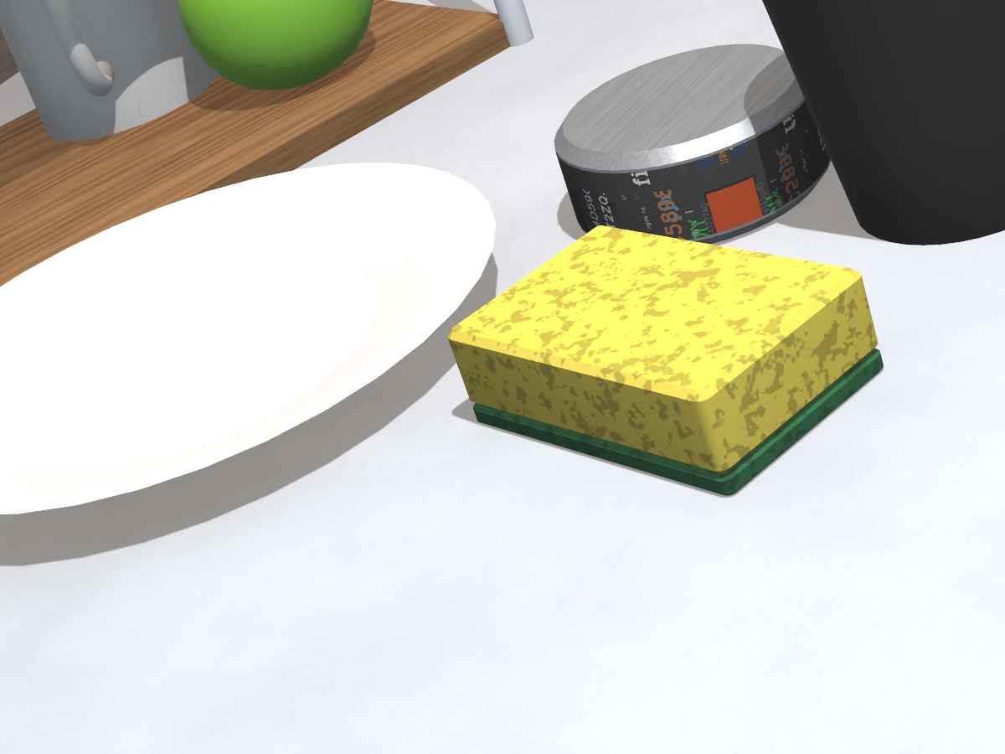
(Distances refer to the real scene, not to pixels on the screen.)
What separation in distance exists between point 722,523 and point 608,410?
0.150ft

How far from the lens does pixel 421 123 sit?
78.8 cm

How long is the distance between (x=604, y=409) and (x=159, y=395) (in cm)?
18.2

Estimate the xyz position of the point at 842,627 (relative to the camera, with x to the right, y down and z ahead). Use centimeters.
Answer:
(7.4, 5.4, 43.4)

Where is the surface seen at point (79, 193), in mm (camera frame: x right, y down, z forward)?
(-171, -74, 804)

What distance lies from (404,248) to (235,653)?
0.200 meters

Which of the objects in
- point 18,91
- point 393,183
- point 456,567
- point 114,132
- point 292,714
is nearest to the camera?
point 292,714

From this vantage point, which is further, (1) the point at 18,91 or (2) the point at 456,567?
(1) the point at 18,91

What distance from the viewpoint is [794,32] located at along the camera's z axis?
0.551 meters

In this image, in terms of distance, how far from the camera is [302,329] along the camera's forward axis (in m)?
0.643

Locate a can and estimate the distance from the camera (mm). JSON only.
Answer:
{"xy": [693, 146], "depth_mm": 599}

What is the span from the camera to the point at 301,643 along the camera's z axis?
0.493 metres

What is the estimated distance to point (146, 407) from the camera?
628mm

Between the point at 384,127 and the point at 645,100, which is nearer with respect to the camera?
the point at 645,100

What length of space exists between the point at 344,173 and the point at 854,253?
0.681ft

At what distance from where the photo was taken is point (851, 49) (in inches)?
21.21

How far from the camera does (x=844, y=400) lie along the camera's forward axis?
51.3 cm

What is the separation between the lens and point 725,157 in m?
0.599

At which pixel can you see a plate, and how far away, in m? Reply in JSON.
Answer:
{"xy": [224, 322], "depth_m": 0.667}
